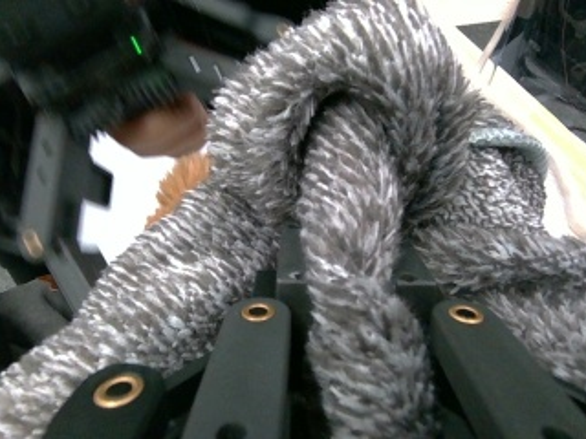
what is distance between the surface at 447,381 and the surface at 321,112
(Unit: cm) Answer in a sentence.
The actual distance between the surface at 447,381 and the surface at 321,112 is close to 5.7 cm.

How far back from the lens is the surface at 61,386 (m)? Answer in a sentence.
From the viewpoint of this photo, the surface at 61,386 is 0.076 m away.

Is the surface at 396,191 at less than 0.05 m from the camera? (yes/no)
No

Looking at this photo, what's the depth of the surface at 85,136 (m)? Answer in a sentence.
The camera is separated from the surface at 85,136 by 0.149 m.

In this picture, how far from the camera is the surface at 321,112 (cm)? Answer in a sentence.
The estimated depth of the surface at 321,112 from the camera is 8.5 cm.

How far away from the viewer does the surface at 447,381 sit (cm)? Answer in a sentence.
The camera is separated from the surface at 447,381 by 6.8 cm.

